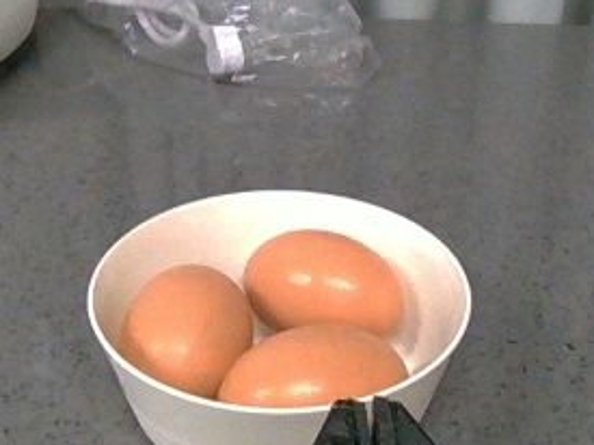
- Sanity check: how long is the egg at pixel (316, 363) really, in centimetres?
- 4.8 centimeters
- Estimate how far from the lens the egg at pixel (316, 363) is. Give it in centimetres.
- 23.7 centimeters
